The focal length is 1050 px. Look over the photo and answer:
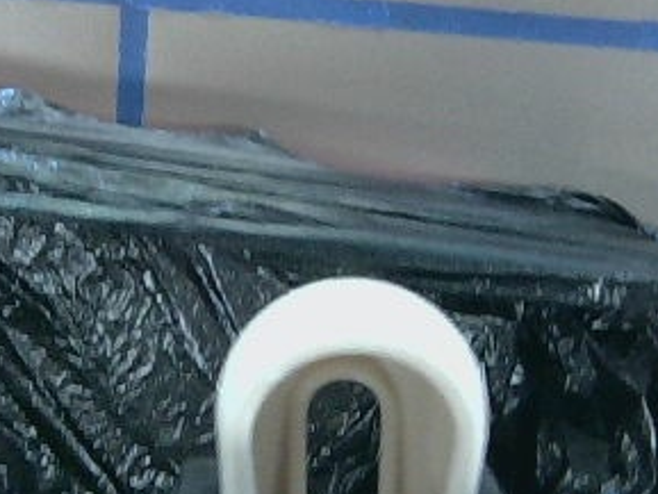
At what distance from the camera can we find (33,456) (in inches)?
15.31

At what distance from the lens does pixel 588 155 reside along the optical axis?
1.417 ft

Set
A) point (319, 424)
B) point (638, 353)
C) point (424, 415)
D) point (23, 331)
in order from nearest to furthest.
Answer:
point (424, 415), point (638, 353), point (23, 331), point (319, 424)

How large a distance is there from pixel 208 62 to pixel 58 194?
134 mm

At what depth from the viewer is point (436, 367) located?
12.3cm

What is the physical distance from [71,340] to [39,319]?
0.01 meters

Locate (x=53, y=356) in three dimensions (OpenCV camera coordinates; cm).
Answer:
(-10.1, 4.0, 38.0)

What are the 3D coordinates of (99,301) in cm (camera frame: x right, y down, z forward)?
(-8.4, 2.0, 37.8)

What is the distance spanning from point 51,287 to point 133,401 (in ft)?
0.18

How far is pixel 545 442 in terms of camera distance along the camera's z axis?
355 mm

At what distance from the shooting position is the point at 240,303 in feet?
1.25

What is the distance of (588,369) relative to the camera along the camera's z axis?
347 mm

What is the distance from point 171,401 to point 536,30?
0.20 metres

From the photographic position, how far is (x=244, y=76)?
40.9cm

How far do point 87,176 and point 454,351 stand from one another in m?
0.20

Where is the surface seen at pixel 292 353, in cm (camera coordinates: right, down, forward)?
(-0.4, 1.3, 12.3)

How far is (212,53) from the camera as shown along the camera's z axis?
0.41m

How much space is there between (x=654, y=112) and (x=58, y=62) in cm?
23.6

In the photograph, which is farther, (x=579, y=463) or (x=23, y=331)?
(x=23, y=331)

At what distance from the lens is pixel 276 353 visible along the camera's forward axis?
124mm

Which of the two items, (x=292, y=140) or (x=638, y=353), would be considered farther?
(x=292, y=140)

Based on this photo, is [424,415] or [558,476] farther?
[558,476]

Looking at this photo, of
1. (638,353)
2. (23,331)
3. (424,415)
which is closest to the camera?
(424,415)
